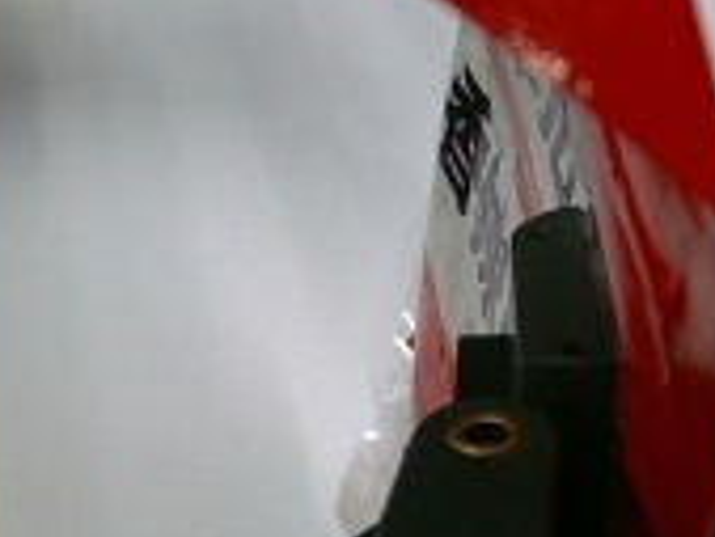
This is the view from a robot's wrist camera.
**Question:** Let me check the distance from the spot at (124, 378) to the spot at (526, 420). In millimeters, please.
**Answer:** 312 millimeters

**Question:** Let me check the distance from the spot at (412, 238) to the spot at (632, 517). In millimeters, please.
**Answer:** 323 millimeters

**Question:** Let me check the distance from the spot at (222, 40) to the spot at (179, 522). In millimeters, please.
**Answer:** 256 millimeters

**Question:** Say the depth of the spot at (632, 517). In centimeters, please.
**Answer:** 7.8 centimeters

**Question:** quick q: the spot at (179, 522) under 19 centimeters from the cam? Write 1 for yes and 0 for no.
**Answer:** 0

